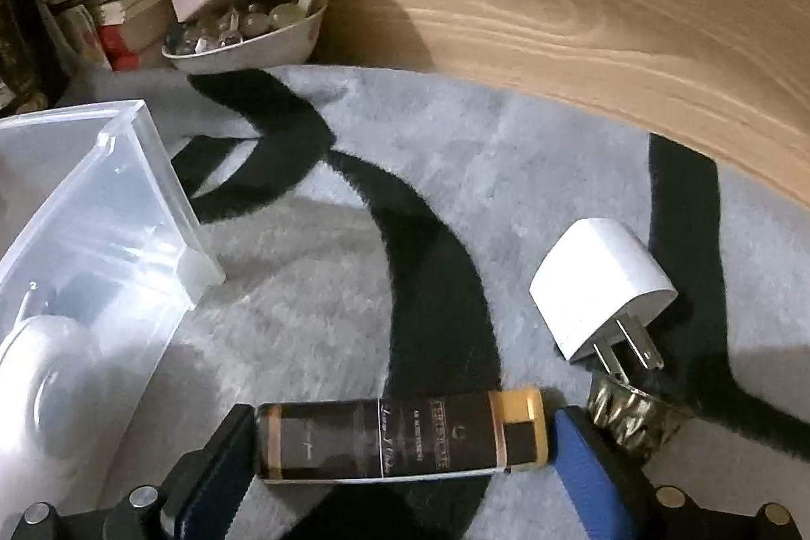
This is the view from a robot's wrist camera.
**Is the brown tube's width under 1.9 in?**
yes

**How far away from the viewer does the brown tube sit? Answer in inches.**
4.1 in

